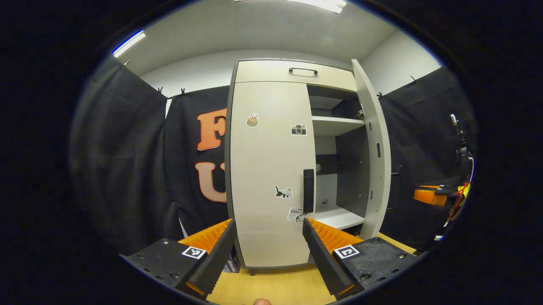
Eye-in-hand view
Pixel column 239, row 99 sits 0.402 metres from the camera.
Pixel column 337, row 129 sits 0.553 metres from the camera.
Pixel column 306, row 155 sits 0.395 metres from the camera.
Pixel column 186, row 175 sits 0.843 metres from the camera.
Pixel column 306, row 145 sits 0.398 metres from the camera.
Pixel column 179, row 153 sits 0.827 metres from the camera.
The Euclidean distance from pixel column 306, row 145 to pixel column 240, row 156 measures 0.198 metres.
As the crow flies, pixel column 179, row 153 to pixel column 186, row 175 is 0.184 metres.
